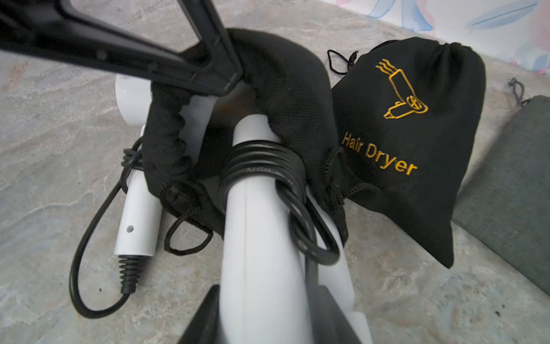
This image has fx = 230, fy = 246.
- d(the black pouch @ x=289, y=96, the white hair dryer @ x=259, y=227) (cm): 5.8
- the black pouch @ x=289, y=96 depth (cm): 10.9
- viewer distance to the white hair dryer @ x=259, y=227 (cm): 8.8
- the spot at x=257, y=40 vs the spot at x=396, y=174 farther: spot at x=396, y=174
